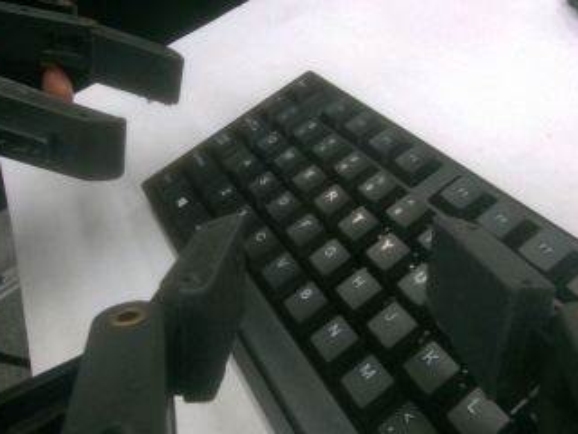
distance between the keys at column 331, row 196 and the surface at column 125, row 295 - 11.9 centimeters.
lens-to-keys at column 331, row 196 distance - 18.1 centimeters.
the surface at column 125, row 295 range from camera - 20.7 centimeters.
